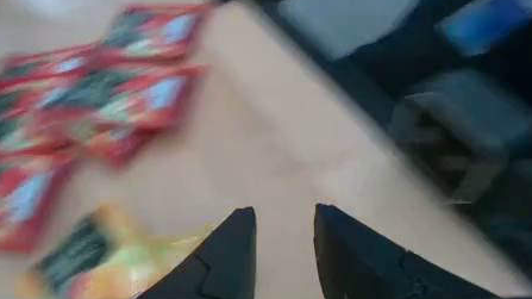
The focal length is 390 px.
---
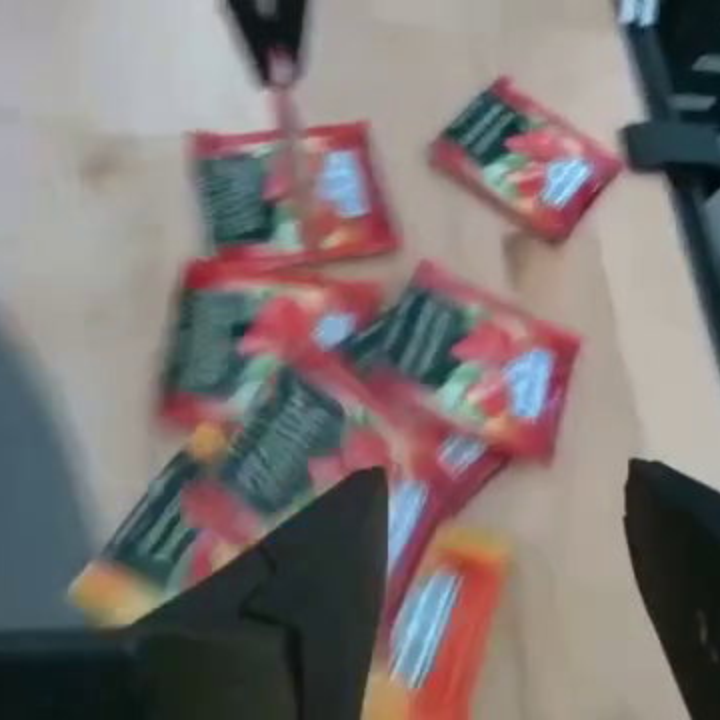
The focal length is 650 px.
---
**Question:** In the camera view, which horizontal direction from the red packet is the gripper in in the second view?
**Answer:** left

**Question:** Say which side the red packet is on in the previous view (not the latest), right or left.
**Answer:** left

